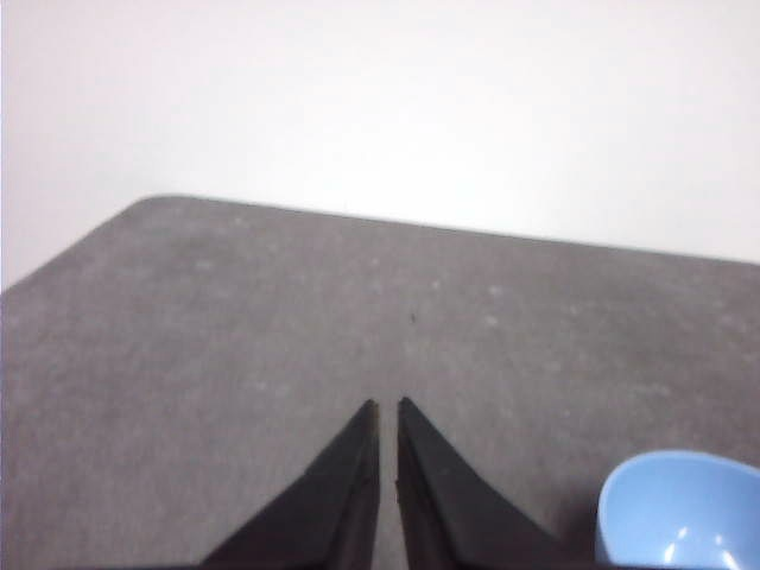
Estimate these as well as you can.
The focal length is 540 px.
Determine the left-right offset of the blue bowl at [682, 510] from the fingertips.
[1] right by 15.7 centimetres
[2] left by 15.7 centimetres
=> 1
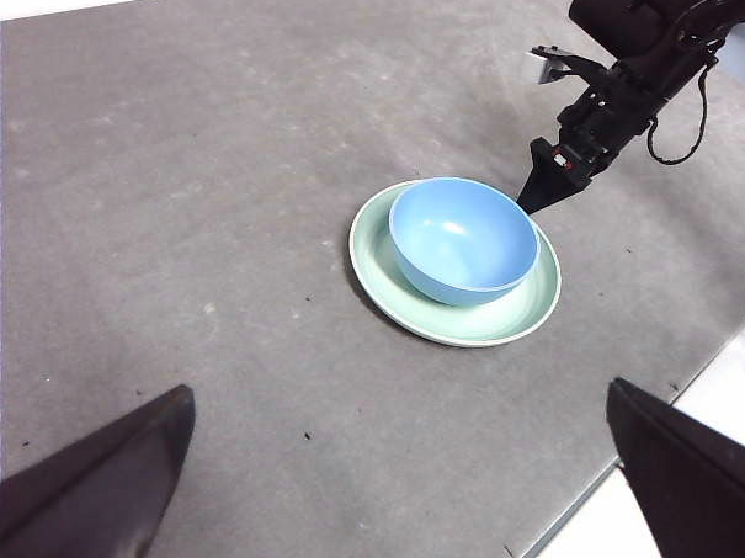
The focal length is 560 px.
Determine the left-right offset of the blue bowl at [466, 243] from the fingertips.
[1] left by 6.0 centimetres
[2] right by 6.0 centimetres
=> 2
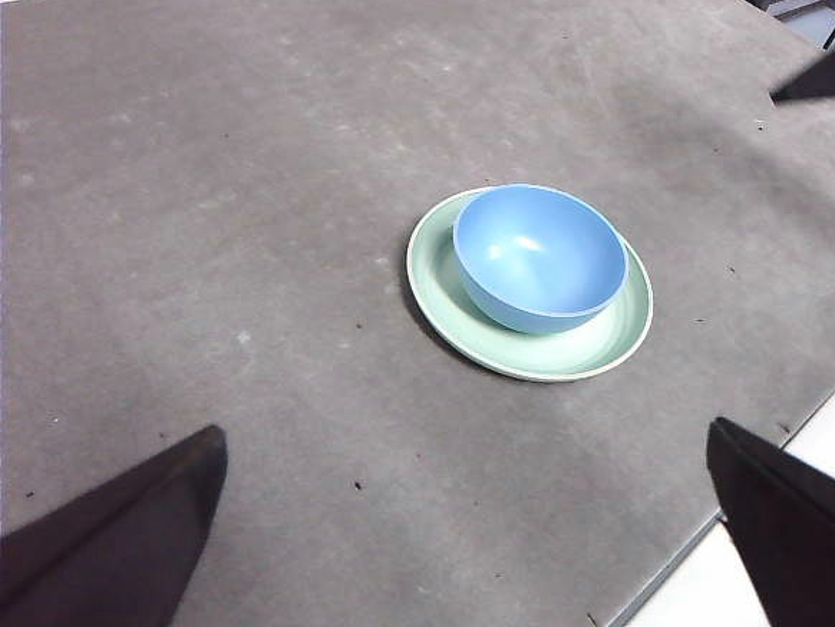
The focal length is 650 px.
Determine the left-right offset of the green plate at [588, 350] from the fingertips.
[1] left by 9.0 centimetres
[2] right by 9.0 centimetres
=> 2
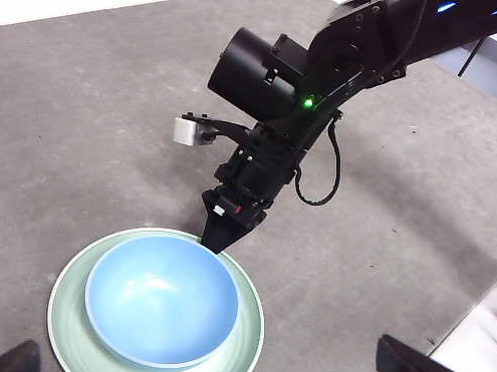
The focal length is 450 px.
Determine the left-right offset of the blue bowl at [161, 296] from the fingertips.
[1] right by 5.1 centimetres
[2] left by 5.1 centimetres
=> 2
